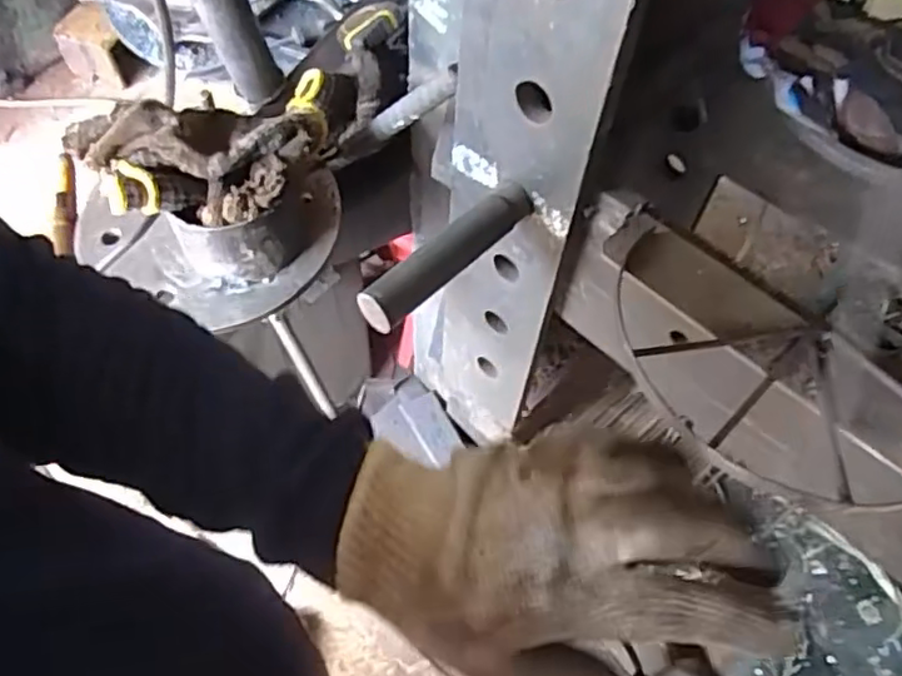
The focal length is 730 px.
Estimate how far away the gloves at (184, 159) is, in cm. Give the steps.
Endpoints: (61, 154), (324, 111)
Physical size ≈ 21.3 cm
Size in the image = √((324 - 61)² + (154 - 111)²) = 266 px
Depth = focal length · physical size / size in the image = 730 · 21.3 / 266 = 58.5 cm
